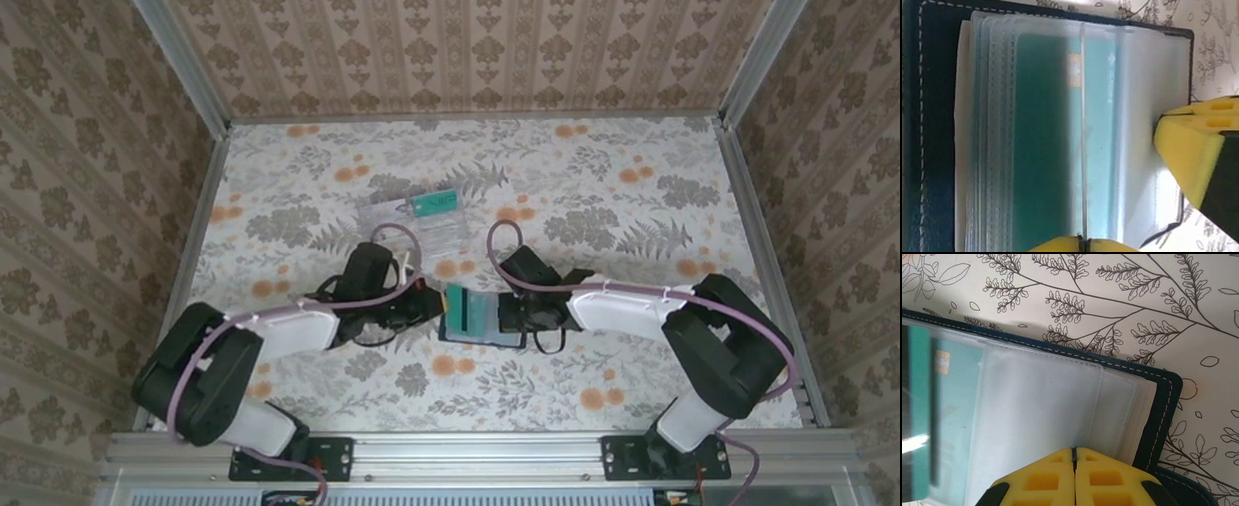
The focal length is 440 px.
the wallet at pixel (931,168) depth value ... 0.118 m.
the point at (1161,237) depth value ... 0.235 m.
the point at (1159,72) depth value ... 0.200 m.
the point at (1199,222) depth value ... 0.273 m.
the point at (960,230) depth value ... 0.126 m.
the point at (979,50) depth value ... 0.120 m.
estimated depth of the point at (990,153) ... 0.128 m.
